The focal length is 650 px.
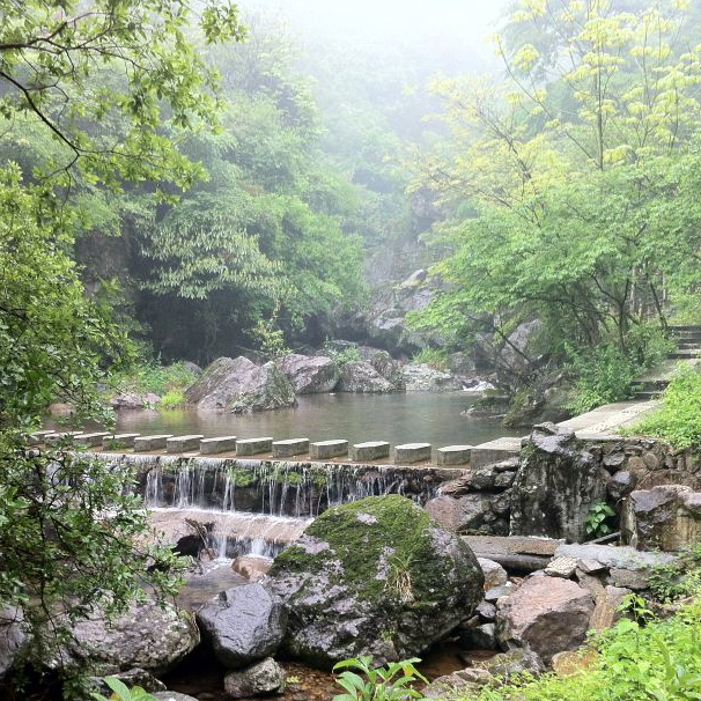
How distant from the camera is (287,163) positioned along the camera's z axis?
31.8 m

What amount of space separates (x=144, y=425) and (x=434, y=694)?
13363 millimetres

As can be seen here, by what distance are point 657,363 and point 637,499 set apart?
771 cm

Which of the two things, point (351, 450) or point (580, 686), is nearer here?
point (580, 686)

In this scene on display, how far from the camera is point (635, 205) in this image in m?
12.6

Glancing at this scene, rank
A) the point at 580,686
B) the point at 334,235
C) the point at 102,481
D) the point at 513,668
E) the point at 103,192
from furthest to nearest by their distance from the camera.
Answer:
1. the point at 334,235
2. the point at 103,192
3. the point at 513,668
4. the point at 102,481
5. the point at 580,686

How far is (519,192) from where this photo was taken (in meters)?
18.5

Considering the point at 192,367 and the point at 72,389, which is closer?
the point at 72,389

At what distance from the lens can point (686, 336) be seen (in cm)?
1644

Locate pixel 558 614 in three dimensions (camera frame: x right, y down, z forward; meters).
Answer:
(1.67, 2.13, 5.22)

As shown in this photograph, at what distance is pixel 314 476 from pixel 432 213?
31.2 meters

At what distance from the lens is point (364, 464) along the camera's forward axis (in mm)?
9609

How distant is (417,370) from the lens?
92.4 ft

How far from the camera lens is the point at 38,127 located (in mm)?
19319

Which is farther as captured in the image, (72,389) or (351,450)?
(351,450)

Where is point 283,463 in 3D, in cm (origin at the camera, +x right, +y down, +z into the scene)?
(-102, 173, 997)

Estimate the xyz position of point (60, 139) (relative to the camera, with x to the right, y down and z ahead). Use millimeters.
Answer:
(-1800, -1311, 4040)

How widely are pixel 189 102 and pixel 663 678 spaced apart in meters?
4.05

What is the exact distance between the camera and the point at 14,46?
3019mm

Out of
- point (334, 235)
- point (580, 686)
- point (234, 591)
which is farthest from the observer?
point (334, 235)

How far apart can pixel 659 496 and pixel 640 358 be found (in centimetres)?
782

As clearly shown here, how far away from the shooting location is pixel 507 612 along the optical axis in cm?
555

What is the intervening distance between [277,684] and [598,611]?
8.64ft
